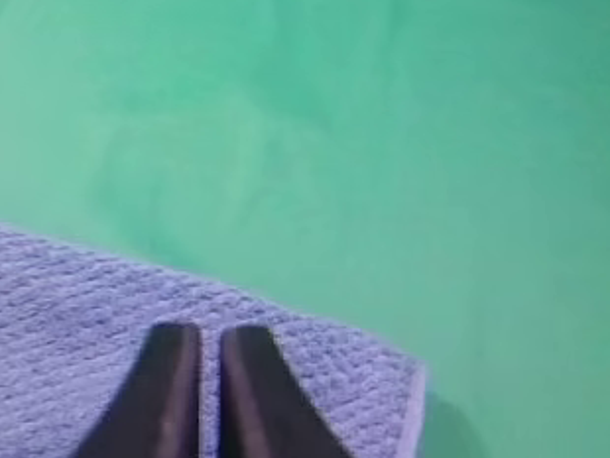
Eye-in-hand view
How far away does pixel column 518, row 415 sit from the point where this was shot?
approximately 45.0 cm

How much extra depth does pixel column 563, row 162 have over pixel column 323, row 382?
approximately 10.1 cm

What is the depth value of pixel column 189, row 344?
approximately 11.0 cm

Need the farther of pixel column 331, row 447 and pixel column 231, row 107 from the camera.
pixel column 231, row 107

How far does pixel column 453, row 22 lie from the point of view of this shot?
approximately 56.5 cm

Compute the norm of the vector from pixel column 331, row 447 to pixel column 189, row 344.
approximately 2.3 cm

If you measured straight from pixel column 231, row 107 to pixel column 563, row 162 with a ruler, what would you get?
approximately 17.5 cm

